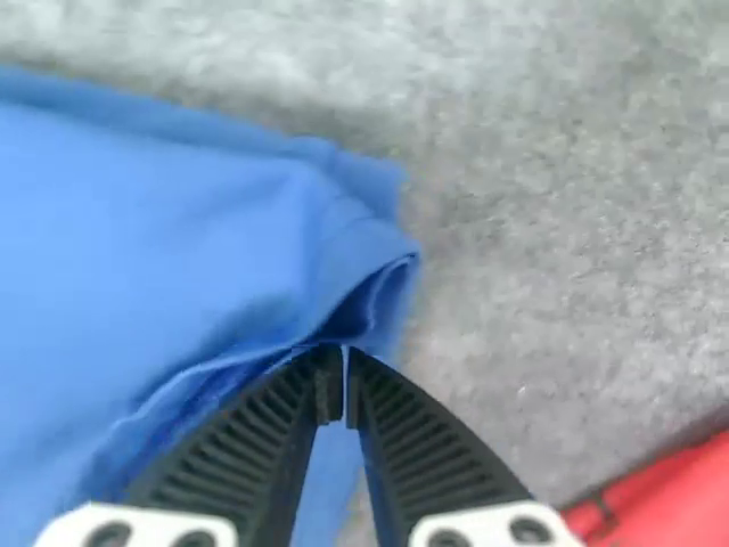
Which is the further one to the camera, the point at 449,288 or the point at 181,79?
the point at 449,288

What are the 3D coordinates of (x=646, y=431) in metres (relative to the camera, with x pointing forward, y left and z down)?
(0.179, -0.094, 0.055)

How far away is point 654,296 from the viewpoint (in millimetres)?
163

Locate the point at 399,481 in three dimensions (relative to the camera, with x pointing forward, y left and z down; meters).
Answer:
(0.087, -0.004, 0.035)

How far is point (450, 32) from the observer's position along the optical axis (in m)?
0.137

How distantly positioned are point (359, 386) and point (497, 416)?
7.6 centimetres

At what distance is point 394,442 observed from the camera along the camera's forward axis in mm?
97

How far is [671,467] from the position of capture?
0.571 ft

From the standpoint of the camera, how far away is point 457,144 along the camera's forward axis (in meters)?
0.146

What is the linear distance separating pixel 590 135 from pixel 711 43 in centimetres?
3.9

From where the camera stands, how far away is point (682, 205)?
15.4cm

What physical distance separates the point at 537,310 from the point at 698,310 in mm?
52

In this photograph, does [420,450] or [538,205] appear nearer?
[420,450]

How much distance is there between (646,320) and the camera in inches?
6.51

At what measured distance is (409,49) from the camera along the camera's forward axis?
5.42 inches

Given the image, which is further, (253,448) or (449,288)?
(449,288)

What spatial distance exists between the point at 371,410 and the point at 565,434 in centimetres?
10.2
